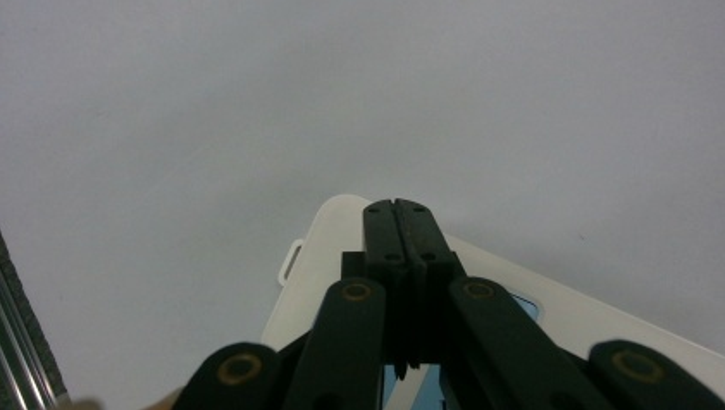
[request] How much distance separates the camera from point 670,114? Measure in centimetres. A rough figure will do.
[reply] 15 centimetres
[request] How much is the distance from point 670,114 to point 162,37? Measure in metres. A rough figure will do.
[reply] 0.23 metres
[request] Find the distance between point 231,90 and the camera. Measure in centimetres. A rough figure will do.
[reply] 17 centimetres
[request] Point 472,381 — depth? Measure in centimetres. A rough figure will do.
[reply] 6 centimetres
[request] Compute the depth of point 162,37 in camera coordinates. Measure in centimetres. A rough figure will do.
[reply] 18 centimetres
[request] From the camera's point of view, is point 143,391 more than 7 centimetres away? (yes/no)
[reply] yes
